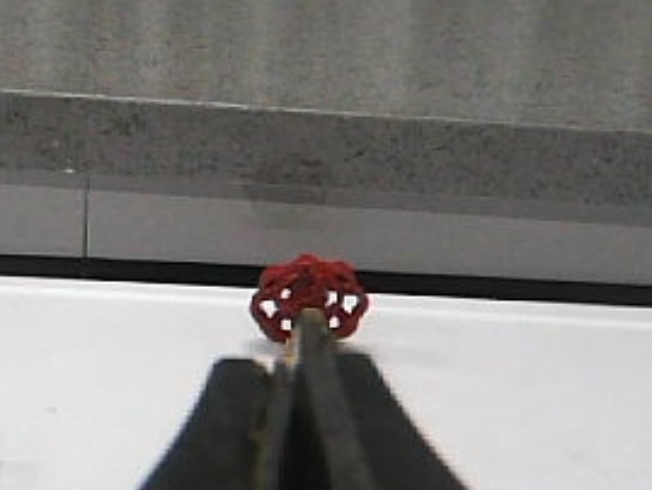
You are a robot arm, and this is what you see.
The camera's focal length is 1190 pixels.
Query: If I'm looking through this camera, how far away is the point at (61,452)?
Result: 46 cm.
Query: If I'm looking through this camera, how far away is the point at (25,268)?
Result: 60 cm.
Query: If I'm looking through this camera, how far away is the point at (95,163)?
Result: 57 cm.
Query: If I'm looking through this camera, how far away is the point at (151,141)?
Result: 56 cm.
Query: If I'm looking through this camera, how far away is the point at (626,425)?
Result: 52 cm.
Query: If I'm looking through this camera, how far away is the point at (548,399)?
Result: 53 cm.
